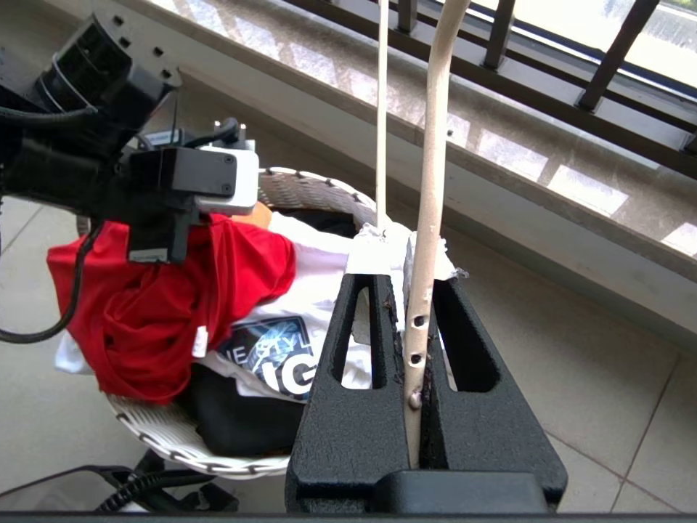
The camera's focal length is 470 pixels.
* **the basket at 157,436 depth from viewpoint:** 49 centimeters.
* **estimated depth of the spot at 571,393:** 75 centimeters.
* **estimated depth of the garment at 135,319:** 45 centimeters.
